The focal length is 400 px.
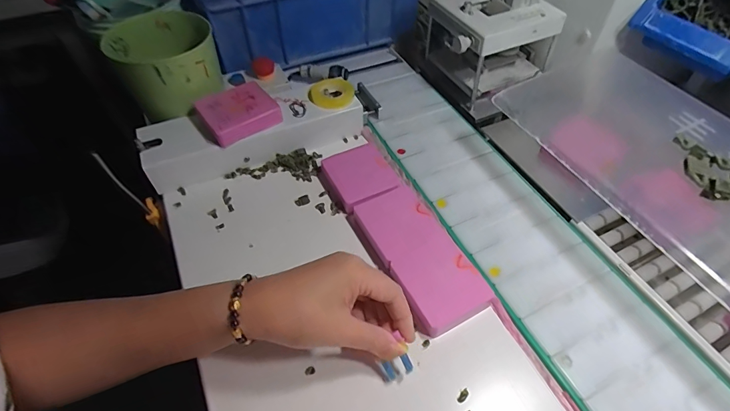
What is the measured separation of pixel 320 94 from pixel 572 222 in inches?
13.30

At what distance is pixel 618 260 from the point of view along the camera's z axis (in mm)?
403

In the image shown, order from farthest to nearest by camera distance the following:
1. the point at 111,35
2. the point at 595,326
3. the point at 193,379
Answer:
the point at 193,379, the point at 111,35, the point at 595,326

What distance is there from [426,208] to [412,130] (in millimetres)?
130

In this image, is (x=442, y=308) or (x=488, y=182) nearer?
(x=442, y=308)

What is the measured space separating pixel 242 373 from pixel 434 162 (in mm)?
302

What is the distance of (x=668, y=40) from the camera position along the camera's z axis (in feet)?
1.392

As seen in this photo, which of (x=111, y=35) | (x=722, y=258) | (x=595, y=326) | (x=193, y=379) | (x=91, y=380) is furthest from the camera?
(x=193, y=379)

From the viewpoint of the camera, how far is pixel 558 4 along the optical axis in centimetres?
51.8

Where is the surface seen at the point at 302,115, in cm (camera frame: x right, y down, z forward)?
(-7.4, -10.8, 49.0)

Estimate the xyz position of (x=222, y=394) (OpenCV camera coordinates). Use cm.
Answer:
(-11.3, 15.1, 32.7)

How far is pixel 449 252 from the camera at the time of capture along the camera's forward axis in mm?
388

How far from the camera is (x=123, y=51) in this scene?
50.3 centimetres

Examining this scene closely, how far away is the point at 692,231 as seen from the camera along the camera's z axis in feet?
1.370

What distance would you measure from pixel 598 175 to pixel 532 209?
0.334 ft

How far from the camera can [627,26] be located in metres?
0.467

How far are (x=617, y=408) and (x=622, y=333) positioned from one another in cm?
6.5

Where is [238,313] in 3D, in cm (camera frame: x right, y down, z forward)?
(-8.5, 7.2, 27.5)

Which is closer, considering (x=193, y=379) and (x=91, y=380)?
(x=91, y=380)

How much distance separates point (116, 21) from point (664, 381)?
0.669 m

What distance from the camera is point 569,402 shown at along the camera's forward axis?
0.316m

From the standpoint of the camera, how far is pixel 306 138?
500 millimetres
